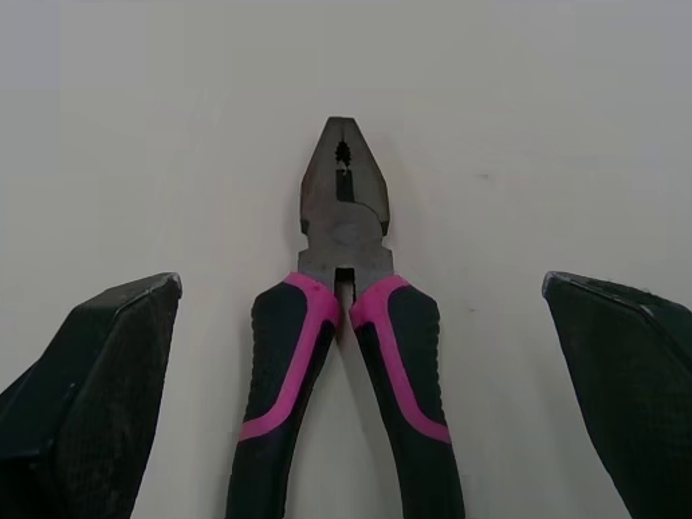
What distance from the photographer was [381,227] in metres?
0.154

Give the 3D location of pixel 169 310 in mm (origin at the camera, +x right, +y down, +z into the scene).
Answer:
(-33, 9, 96)

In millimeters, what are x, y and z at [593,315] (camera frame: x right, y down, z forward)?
(40, 9, 87)

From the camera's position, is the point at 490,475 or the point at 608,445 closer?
the point at 608,445

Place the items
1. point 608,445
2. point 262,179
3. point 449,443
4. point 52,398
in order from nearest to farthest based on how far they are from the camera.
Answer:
point 52,398 → point 608,445 → point 449,443 → point 262,179

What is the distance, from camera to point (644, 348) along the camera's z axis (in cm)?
7.4

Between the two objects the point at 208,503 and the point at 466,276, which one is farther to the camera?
the point at 466,276

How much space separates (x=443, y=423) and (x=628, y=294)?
54 millimetres

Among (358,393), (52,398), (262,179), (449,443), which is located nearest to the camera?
(52,398)

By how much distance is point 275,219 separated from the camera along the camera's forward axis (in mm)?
176

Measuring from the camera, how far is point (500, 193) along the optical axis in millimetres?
179

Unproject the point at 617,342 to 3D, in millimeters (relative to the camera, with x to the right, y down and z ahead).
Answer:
(40, 12, 80)

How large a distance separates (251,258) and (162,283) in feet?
0.254

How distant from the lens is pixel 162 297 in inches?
3.55

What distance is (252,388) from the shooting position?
0.415 ft

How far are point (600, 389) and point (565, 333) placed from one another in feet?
0.046

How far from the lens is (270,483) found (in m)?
0.115

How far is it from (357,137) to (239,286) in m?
0.060

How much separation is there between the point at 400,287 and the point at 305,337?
0.091 ft

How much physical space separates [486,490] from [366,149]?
0.330ft

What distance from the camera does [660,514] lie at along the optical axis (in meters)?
0.073

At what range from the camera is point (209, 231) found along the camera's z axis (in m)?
0.173

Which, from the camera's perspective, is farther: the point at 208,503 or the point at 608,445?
the point at 208,503
